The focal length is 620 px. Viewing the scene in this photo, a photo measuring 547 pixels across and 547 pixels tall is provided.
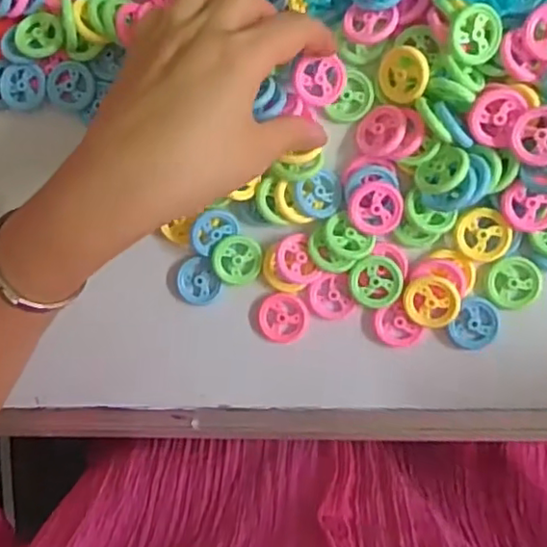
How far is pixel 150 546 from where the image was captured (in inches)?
12.93

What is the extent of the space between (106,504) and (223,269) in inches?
5.82

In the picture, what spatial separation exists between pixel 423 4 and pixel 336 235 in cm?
13.3

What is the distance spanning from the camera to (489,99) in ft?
1.076

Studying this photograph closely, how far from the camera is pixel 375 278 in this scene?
0.355 m

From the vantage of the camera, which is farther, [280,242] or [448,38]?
[280,242]

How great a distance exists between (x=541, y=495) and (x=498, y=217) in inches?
7.30

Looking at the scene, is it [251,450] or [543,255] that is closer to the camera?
[543,255]

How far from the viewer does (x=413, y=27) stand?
1.121 feet

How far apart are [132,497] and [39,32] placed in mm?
278

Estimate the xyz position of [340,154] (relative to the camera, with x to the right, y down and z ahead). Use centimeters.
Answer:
(3.8, -6.9, 35.9)

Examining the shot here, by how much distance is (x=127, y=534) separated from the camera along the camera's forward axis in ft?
1.090

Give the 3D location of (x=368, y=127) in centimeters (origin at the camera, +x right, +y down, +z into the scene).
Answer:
(5.3, -8.2, 35.1)

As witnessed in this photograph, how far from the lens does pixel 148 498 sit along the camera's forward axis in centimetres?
35.6

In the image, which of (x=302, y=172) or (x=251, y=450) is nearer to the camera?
(x=302, y=172)

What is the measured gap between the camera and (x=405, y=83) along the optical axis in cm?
34.1

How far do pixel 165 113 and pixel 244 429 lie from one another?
0.207m

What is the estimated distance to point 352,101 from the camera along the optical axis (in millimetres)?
355

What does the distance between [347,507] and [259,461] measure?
0.196 feet

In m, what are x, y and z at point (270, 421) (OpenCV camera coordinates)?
(-0.002, 0.090, 0.380)

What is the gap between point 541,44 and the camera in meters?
0.324
